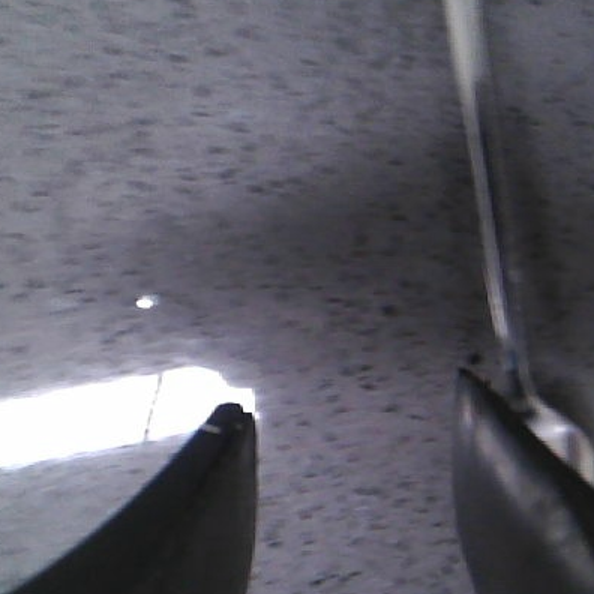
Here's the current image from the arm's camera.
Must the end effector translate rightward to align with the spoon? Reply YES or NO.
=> YES
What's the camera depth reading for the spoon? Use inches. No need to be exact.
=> 8 inches
